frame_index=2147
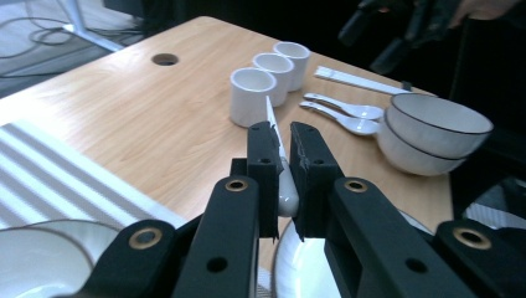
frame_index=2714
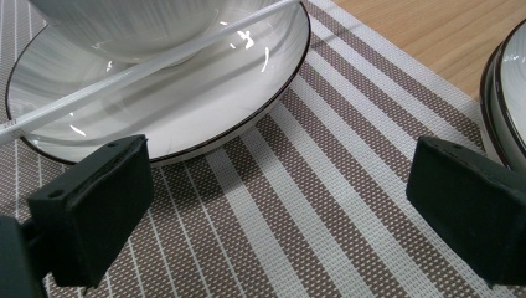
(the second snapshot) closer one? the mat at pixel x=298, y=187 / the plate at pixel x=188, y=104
The mat

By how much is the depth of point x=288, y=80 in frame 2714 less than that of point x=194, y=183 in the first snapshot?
18.4 centimeters

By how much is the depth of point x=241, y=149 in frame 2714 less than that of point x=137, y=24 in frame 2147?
182.6 centimeters

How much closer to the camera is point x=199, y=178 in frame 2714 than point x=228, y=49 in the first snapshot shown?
43.3 centimeters

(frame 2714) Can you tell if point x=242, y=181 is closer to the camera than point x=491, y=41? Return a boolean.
True

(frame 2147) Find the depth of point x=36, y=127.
~33.8 centimeters

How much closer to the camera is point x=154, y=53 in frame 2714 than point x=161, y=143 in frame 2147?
20.5 centimeters

